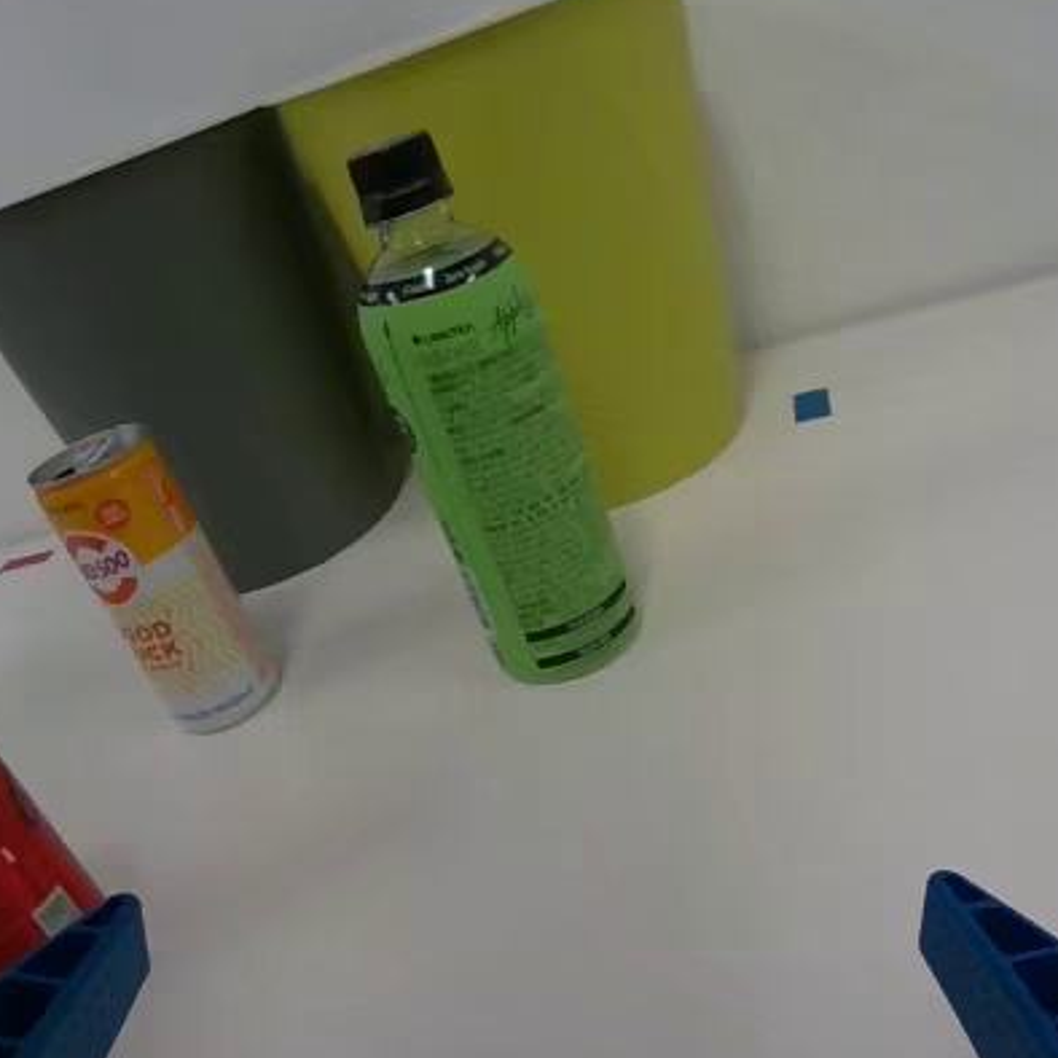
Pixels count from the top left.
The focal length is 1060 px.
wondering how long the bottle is About 20.5 cm
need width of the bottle About 5.8 cm
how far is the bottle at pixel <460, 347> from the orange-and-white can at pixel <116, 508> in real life About 16.7 cm
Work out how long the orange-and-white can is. About 14.0 cm
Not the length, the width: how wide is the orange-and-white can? About 4.9 cm
